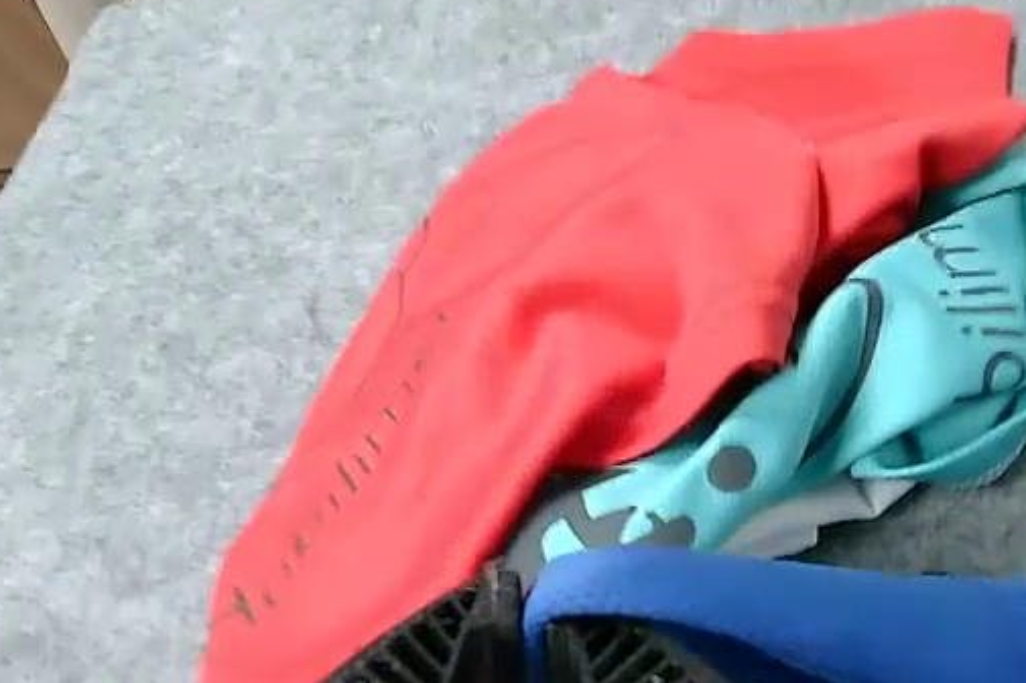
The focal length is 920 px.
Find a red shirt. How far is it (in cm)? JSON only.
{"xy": [610, 275], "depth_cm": 18.9}
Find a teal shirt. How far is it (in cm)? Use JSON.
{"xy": [935, 358], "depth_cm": 18.5}
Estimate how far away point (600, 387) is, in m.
0.18
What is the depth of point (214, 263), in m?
0.37
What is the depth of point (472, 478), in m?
0.19
